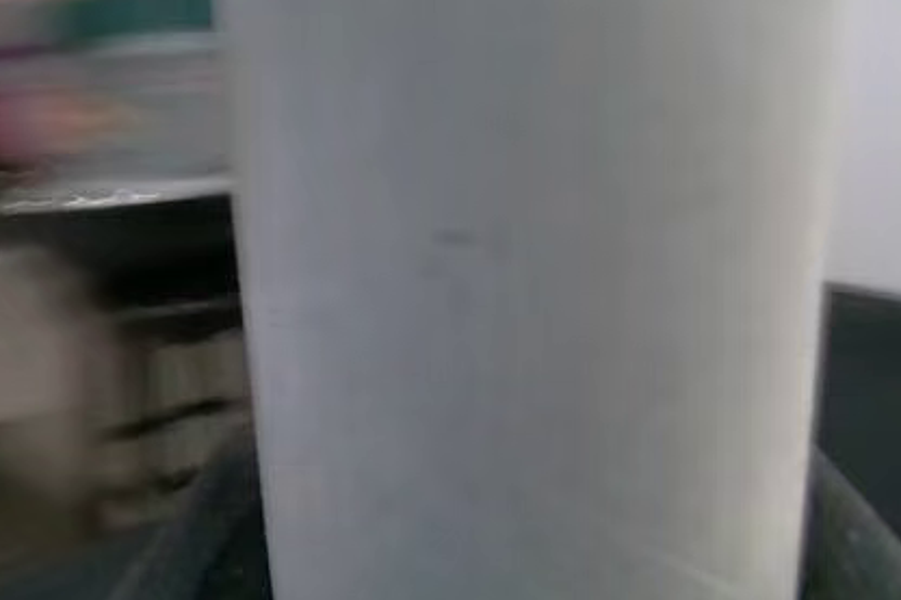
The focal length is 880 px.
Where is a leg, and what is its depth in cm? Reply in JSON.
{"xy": [527, 349], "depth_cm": 5.0}
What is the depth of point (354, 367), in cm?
5.2
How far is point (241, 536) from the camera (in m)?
0.063
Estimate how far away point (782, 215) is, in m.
0.052
